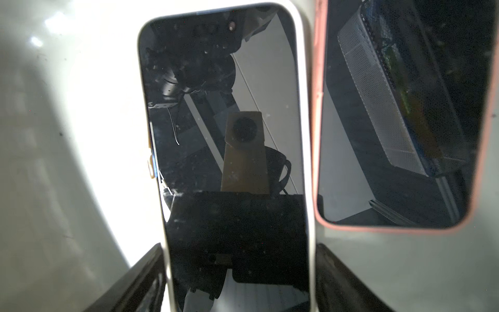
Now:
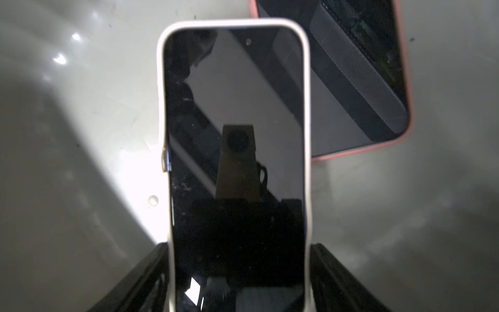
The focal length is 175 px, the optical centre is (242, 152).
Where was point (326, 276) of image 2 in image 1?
on the gripper
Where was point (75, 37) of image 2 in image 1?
out of view
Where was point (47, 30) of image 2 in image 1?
out of view
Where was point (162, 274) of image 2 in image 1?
on the gripper
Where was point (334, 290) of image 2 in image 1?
on the gripper
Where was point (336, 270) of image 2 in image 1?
on the gripper
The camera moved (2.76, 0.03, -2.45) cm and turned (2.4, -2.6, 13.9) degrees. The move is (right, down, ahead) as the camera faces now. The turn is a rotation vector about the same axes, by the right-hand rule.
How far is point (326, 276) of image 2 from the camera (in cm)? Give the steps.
Same point in image 1: it moves with the camera, so can't triangulate
Depth by eye ≈ 7.6 cm
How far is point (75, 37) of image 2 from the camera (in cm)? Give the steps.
Same point in image 1: out of view, so can't triangulate
Depth by eye ≈ 11.5 cm
